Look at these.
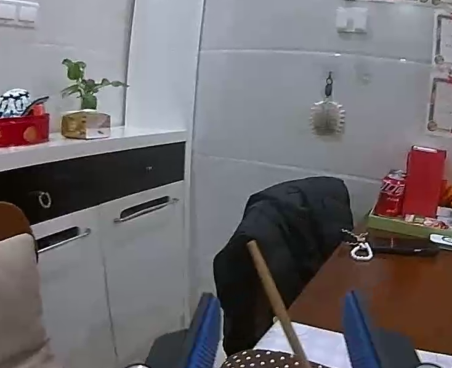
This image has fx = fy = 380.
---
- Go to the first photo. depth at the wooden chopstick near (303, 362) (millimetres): 201
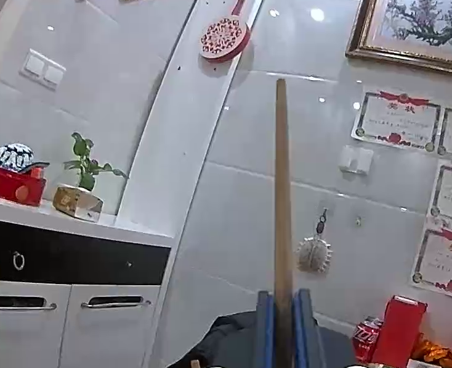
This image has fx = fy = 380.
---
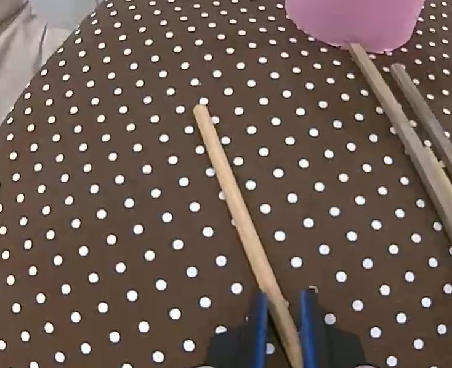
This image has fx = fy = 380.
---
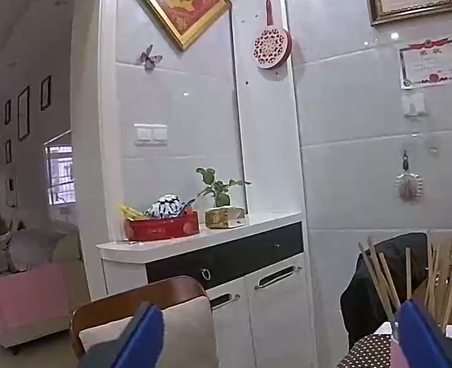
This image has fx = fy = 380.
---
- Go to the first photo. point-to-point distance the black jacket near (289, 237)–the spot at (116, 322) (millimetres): 788
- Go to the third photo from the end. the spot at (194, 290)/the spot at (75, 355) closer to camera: spot at (75, 355)
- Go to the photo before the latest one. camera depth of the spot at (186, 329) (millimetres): 125
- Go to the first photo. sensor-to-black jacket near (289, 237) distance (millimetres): 752
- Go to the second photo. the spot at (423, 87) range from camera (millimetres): 1147
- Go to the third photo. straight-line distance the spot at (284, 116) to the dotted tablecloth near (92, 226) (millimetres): 95
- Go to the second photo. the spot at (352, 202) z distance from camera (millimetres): 1183
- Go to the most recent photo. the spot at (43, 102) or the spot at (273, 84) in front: spot at (273, 84)
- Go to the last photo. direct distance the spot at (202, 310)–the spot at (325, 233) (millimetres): 885
